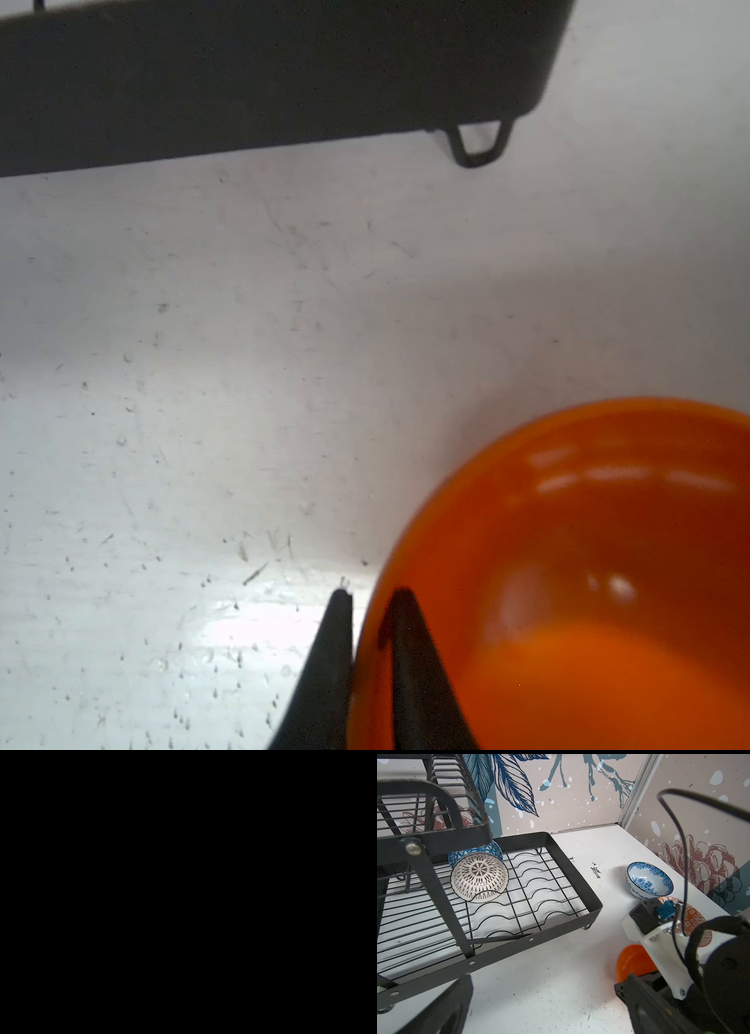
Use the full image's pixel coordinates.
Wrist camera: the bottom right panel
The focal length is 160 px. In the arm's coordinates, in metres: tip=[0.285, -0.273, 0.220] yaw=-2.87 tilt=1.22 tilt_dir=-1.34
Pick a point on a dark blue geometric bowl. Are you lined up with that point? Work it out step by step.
Dark blue geometric bowl: pixel (491, 851)
Where the gripper would land if lowered vertically: (529, 1022)
Error right in the image ≈ -0.109 m
Error up in the image ≈ 0.274 m
Image right, in the arm's axes = (cos(yaw), sin(yaw)) = (cos(-2.87), sin(-2.87)) = (-0.963, -0.268)
Image up, in the arm's axes = (-sin(yaw), cos(yaw)) = (0.268, -0.963)
Move = error right × image right + error up × image up = -0.109 × (-0.963, -0.268) + 0.274 × (0.268, -0.963) = (0.178, -0.235) m
New position = tip + move = (0.285, -0.273) + (0.178, -0.235) = (0.463, -0.508) m
Distance to move = √(0.178² + (-0.235)²) = 0.295 m
Lined up (within 0.02 m)? 0.295 ≥ 0.02, so no
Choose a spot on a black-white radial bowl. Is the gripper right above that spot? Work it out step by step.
Black-white radial bowl: pixel (479, 877)
Where the gripper would land if lowered vertically: (529, 1022)
Error right in the image ≈ -0.138 m
Error up in the image ≈ 0.249 m
Image right, in the arm's axes = (cos(yaw), sin(yaw)) = (cos(-2.87), sin(-2.87)) = (-0.963, -0.268)
Image up, in the arm's axes = (-sin(yaw), cos(yaw)) = (0.268, -0.963)
Move = error right × image right + error up × image up = -0.138 × (-0.963, -0.268) + 0.249 × (0.268, -0.963) = (0.200, -0.203) m
New position = tip + move = (0.285, -0.273) + (0.200, -0.203) = (0.485, -0.476) m
Distance to move = √(0.200² + (-0.203)²) = 0.285 m
Lined up (within 0.02 m)? 0.285 ≥ 0.02, so no
